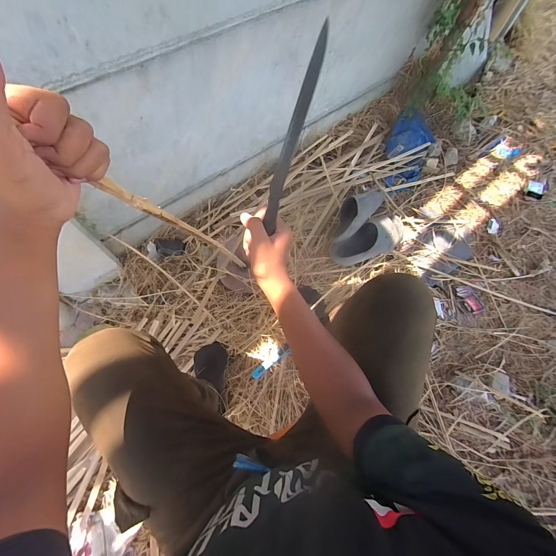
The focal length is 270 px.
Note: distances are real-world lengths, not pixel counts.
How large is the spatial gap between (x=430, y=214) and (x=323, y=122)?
587 mm

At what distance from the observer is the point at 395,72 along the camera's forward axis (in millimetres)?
1184

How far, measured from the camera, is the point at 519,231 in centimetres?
98.4

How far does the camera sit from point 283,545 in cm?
19.3

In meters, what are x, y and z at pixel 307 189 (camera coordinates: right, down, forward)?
(0.118, -0.358, 1.077)

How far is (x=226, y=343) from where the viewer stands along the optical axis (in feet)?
2.76

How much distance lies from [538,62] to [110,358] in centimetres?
220.2

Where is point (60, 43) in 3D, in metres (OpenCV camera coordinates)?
(-0.405, -0.437, 0.500)

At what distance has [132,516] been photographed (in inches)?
14.11

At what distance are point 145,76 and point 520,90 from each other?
1.67m

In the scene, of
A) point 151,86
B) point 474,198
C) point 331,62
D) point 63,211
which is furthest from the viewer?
point 474,198

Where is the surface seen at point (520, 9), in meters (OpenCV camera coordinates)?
(1.188, -1.310, 1.307)

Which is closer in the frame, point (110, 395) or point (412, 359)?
point (110, 395)

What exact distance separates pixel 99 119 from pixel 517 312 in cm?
130.7

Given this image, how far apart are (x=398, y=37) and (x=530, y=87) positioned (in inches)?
30.97

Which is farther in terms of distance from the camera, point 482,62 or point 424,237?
point 482,62

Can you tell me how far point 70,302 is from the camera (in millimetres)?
862

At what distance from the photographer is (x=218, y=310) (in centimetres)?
86.4

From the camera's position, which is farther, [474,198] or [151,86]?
[474,198]

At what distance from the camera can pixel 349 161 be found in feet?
3.71

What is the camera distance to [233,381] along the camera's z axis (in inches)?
30.89

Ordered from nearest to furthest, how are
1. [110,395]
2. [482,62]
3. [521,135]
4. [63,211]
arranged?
[63,211] < [110,395] < [521,135] < [482,62]

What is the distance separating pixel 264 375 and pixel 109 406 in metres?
0.48
